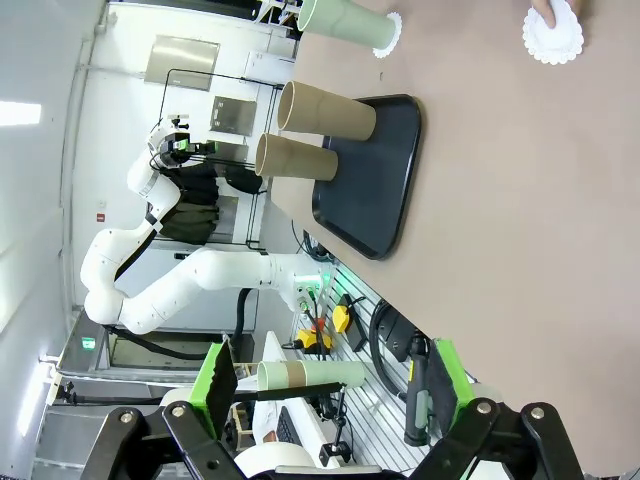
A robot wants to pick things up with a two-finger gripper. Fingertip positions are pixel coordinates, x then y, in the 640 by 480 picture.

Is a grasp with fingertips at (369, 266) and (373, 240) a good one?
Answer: Yes

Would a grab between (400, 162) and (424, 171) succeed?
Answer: Yes

